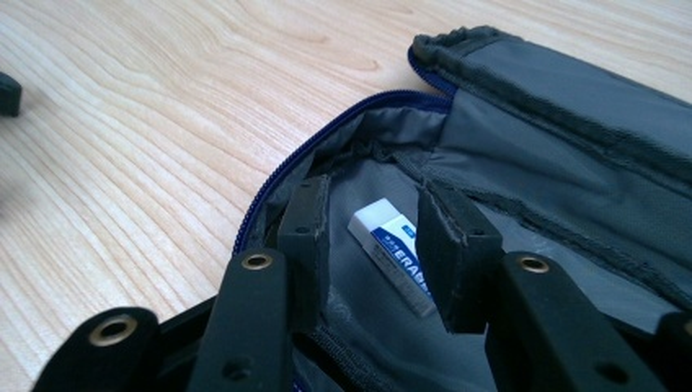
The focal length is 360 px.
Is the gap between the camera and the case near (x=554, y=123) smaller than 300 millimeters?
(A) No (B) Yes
(B)
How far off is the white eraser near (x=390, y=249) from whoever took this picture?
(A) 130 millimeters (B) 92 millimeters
(A)
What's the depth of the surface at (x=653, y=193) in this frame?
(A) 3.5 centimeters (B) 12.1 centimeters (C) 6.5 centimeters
(B)
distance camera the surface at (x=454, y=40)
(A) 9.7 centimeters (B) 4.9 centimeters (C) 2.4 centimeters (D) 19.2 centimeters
(D)
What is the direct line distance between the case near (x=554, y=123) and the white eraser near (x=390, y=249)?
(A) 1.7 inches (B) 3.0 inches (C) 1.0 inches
(B)
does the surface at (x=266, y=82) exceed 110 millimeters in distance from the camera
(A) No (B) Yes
(B)
